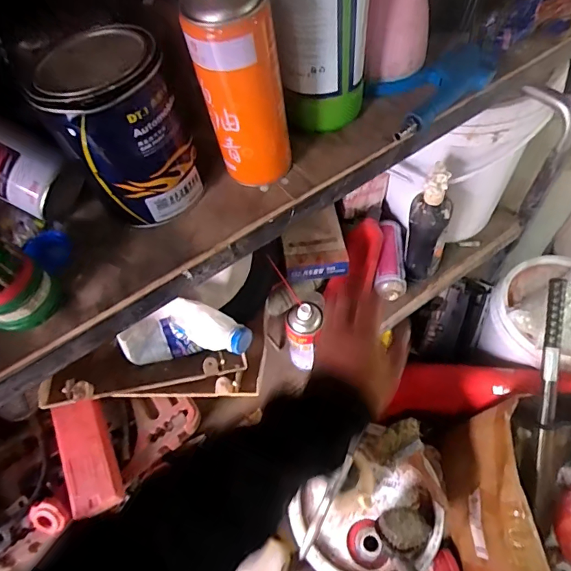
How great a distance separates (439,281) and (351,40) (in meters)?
0.64

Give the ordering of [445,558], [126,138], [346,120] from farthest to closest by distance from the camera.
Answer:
[445,558]
[346,120]
[126,138]

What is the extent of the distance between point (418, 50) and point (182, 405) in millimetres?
610

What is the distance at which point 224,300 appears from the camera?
725 millimetres

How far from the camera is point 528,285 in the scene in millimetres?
1108

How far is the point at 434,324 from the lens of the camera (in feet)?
3.96

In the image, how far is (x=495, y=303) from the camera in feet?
3.54

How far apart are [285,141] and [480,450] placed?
32.08 inches

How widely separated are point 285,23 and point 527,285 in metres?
0.98

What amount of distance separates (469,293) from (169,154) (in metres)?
0.98

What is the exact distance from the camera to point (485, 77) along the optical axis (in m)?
0.46

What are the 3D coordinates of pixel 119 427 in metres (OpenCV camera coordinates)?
(-0.286, 0.245, 0.757)

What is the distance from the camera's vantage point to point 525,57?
1.644 feet

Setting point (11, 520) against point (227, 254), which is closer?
point (227, 254)

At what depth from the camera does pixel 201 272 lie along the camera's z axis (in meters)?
0.41

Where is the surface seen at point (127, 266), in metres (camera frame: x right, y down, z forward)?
(-0.143, -0.017, 0.399)

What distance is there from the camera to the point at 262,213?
411 millimetres

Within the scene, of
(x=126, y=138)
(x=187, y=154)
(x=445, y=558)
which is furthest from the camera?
(x=445, y=558)

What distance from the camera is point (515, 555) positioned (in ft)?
2.57

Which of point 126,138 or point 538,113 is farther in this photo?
point 538,113

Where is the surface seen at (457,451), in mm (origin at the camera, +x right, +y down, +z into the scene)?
(441, 427, 1127)

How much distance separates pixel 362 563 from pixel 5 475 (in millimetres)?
648

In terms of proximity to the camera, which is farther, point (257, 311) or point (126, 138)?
point (257, 311)
